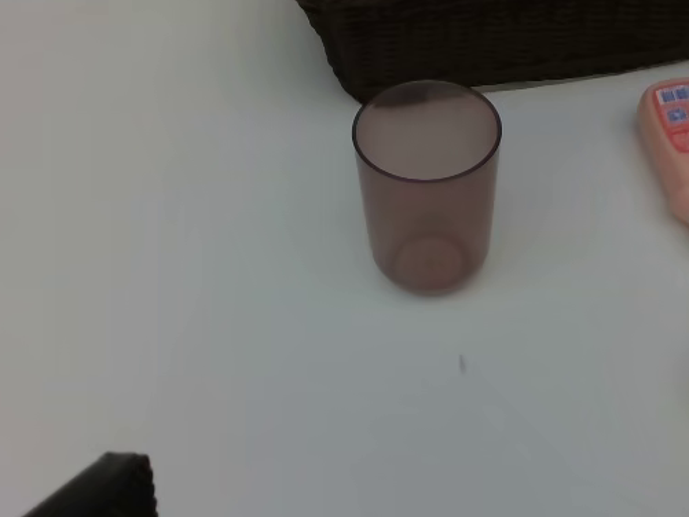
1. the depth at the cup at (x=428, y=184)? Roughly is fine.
about 36 cm
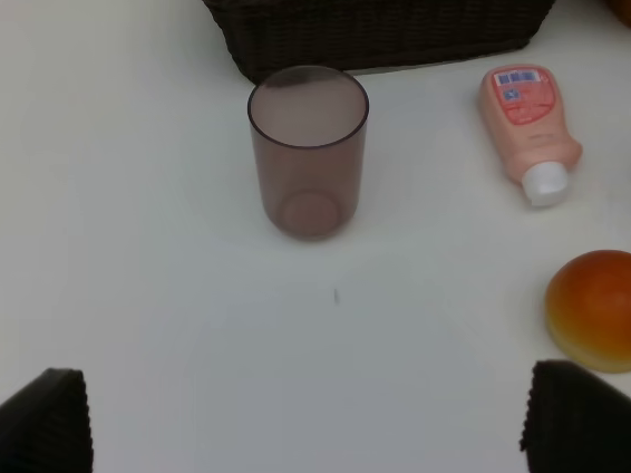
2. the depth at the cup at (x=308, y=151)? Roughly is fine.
about 36 cm
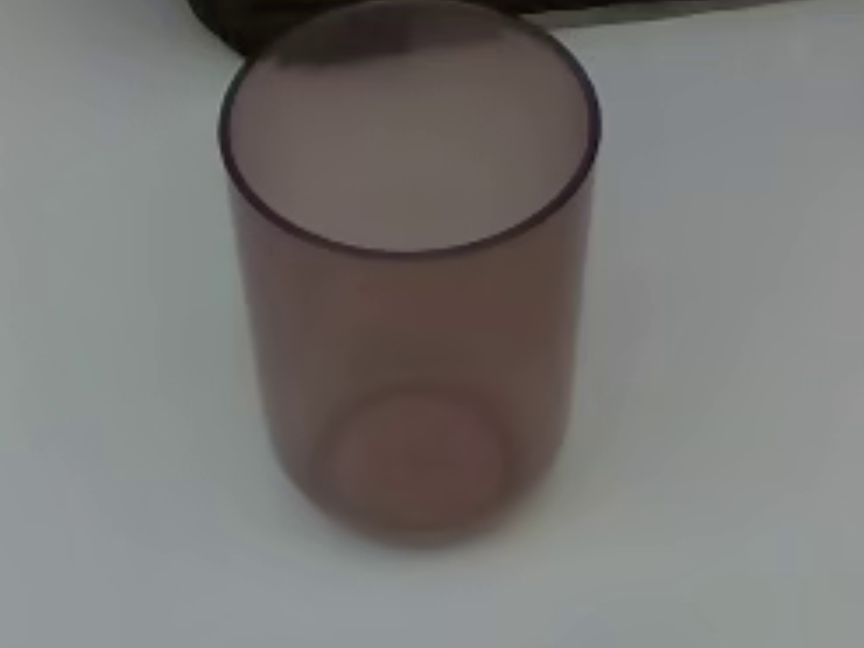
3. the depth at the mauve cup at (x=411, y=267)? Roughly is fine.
about 36 cm
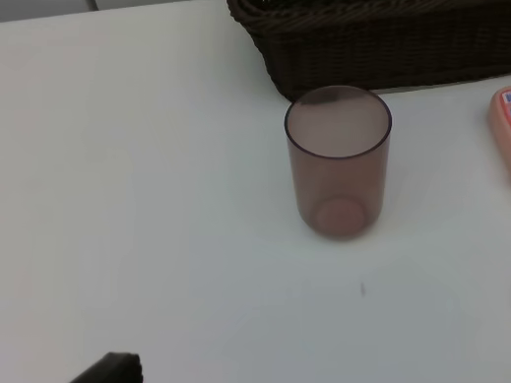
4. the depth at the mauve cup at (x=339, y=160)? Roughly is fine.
about 36 cm
